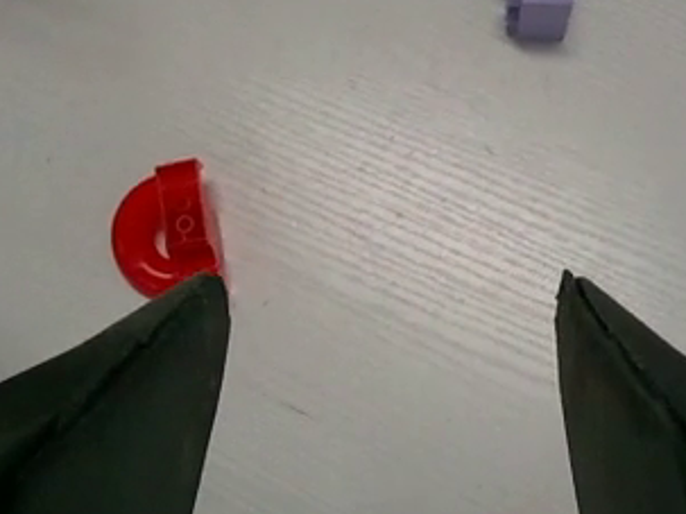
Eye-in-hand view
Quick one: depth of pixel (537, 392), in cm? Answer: 31.8
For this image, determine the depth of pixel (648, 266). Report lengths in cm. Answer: 32.2
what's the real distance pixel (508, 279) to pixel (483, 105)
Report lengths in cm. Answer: 7.0
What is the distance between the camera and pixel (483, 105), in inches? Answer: 13.4
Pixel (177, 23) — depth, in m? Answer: 0.364
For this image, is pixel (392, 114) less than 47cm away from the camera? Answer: Yes
